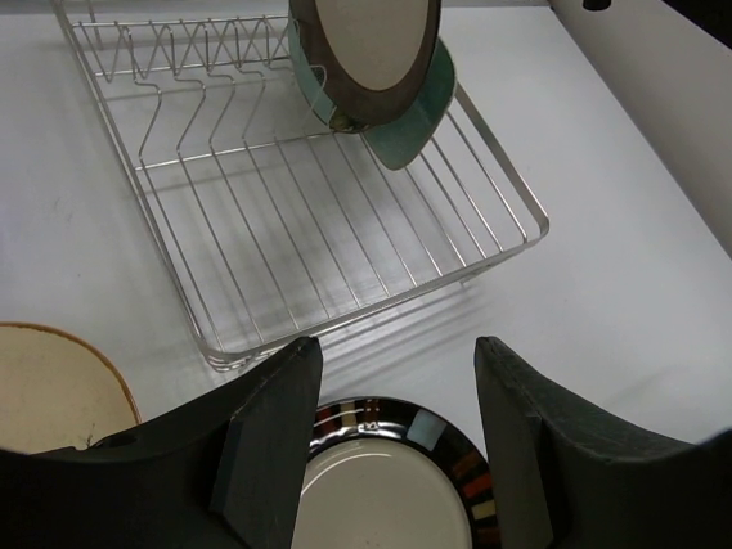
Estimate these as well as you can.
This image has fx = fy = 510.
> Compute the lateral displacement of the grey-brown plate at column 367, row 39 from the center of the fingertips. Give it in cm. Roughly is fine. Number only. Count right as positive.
-3
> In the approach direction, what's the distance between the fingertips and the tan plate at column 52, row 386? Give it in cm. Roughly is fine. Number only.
9
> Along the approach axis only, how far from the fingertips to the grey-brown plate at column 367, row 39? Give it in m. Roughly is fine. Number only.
0.30
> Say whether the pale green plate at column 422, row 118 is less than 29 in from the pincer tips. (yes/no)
yes
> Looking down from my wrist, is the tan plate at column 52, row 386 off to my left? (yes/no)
yes
